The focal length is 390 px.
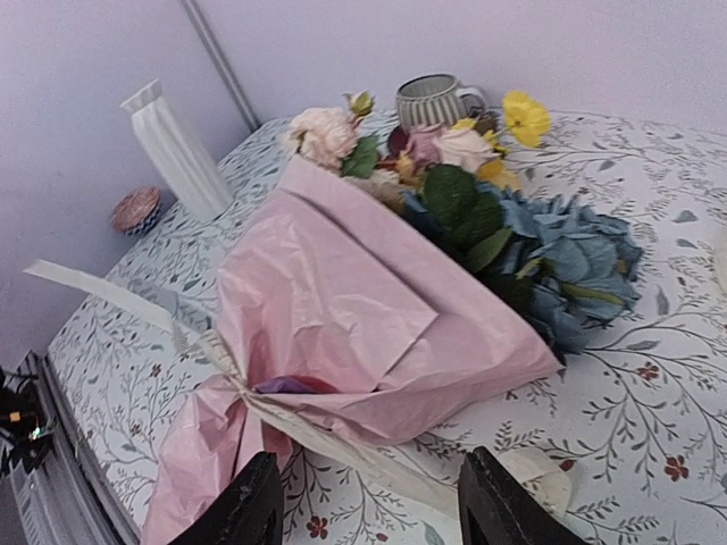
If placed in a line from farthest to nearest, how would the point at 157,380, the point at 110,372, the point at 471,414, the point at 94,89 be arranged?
the point at 94,89, the point at 110,372, the point at 157,380, the point at 471,414

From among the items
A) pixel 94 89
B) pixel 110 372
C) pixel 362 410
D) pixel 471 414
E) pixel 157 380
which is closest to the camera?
pixel 362 410

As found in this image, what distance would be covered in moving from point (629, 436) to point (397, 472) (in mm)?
163

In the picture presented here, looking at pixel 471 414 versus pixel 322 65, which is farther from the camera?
pixel 322 65

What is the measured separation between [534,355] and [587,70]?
0.442m

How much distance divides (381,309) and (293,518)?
0.586 feet

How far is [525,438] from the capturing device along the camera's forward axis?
232mm

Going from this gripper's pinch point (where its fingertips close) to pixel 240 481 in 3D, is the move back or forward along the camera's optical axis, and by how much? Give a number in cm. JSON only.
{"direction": "back", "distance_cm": 1.9}

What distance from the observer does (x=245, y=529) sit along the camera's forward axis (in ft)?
0.217

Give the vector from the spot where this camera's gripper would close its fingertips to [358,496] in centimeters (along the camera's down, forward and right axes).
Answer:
(10.8, 14.8, -0.6)

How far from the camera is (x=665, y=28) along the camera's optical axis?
12.00 inches

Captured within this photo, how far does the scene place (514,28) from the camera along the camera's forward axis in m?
0.430

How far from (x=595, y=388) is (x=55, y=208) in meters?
0.857

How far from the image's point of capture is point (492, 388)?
227 mm

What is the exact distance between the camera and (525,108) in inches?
14.82

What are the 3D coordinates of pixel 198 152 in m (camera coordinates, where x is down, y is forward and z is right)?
(-0.180, 0.536, -0.256)

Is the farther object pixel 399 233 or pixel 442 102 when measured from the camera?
pixel 442 102

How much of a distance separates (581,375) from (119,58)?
896 mm

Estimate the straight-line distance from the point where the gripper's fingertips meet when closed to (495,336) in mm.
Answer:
115

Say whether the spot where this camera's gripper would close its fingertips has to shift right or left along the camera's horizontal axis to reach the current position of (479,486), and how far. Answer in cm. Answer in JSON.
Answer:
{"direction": "right", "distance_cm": 2.5}

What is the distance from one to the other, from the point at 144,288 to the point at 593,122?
0.705 m

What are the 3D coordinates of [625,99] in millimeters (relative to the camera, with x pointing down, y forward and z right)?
(-233, 410, 355)

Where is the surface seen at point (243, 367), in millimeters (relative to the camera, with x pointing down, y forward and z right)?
(68, 258, -86)

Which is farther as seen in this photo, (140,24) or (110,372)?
(140,24)

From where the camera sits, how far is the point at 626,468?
0.618 ft

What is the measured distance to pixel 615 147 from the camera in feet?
1.298

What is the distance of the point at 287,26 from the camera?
62.2cm
